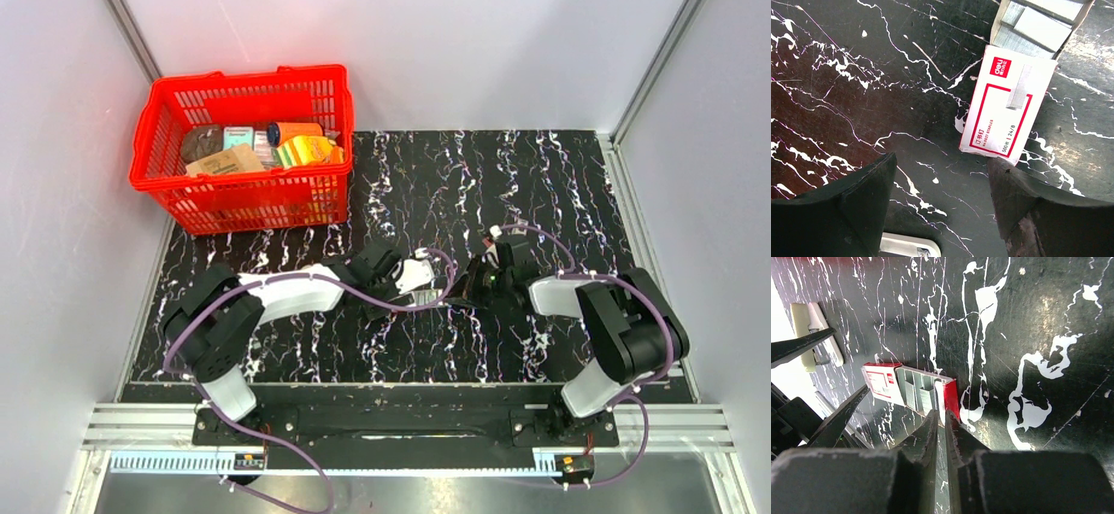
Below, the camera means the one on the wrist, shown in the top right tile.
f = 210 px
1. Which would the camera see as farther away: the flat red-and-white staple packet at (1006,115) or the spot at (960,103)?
the spot at (960,103)
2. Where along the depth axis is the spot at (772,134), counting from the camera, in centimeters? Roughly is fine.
23 centimeters
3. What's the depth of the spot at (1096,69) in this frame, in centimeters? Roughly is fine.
11 centimeters
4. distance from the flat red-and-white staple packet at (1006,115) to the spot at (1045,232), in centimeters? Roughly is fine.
7 centimeters
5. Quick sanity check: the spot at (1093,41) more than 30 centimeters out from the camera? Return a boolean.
false
